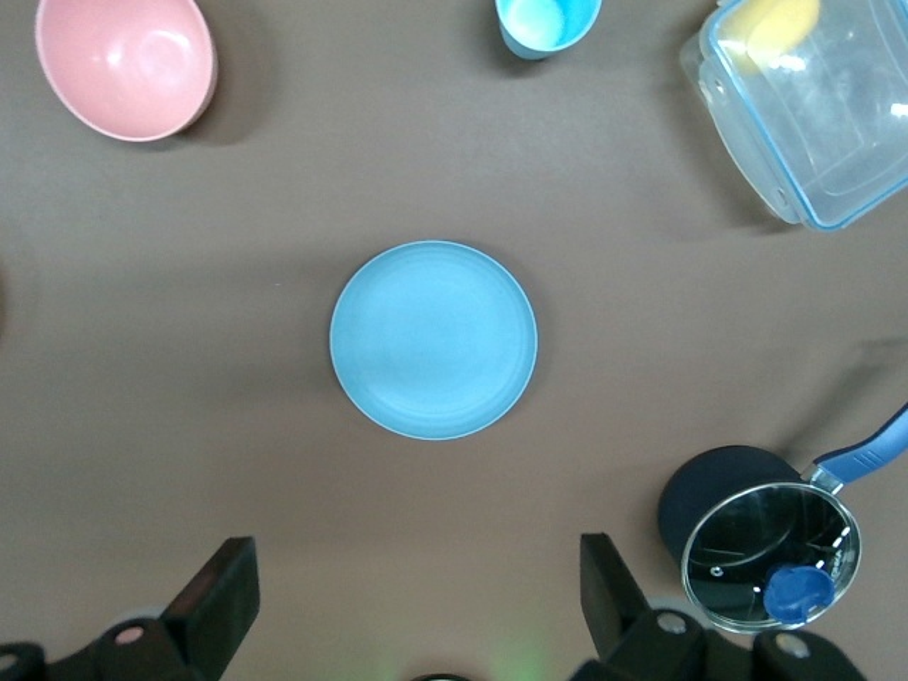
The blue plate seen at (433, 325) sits 0.391 m from the gripper's fingertips.
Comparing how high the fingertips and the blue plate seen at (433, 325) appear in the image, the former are lower.
